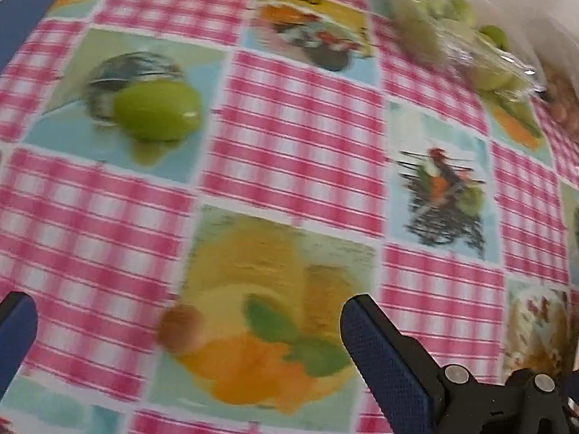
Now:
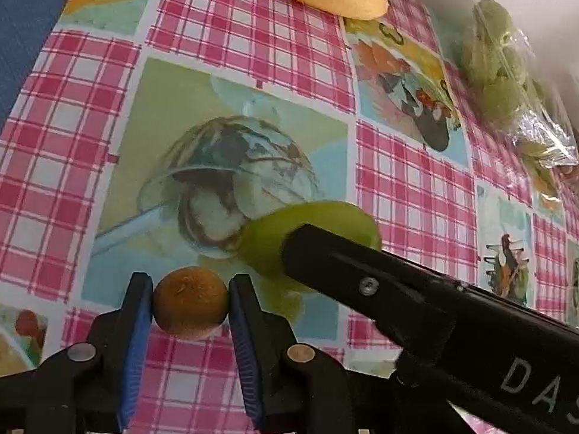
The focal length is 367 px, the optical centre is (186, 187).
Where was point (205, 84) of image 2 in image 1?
[120, 38]
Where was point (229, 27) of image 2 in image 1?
[150, 6]
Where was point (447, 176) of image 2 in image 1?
[342, 90]
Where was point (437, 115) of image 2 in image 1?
[339, 47]
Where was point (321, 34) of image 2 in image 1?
[227, 3]
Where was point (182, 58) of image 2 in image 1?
[110, 26]
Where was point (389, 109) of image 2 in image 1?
[275, 43]
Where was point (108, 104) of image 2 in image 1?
[60, 52]
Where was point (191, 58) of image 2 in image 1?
[116, 26]
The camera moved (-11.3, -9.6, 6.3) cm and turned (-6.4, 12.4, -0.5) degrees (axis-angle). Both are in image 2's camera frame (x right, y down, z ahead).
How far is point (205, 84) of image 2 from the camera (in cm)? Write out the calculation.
Same point in image 1: (120, 38)
Lens distortion: too large to triangulate
Estimated depth ≈ 17.3 cm
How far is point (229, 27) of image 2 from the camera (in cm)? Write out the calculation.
Same point in image 1: (150, 6)
Lens distortion: too large to triangulate
Estimated depth ≈ 19.2 cm
